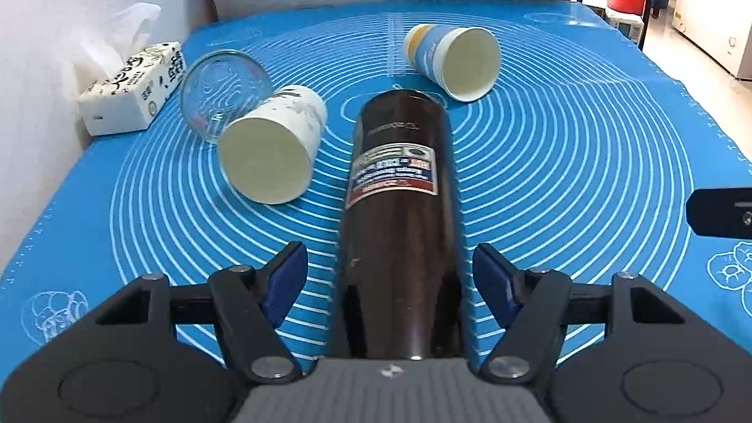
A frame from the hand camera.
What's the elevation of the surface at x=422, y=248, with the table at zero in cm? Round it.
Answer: around 7 cm
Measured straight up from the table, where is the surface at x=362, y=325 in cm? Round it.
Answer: around 6 cm
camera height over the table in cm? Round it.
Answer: around 19 cm
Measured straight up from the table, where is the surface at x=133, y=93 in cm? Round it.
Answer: around 5 cm
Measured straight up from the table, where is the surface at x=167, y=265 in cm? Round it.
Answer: around 0 cm
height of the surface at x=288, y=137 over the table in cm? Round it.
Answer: around 5 cm
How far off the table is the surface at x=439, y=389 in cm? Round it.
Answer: around 13 cm
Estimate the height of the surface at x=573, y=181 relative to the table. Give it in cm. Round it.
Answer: around 0 cm
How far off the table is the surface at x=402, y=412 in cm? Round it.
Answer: around 13 cm
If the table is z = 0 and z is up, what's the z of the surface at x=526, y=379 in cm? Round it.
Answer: around 13 cm
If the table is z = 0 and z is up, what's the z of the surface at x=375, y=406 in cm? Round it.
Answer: around 13 cm
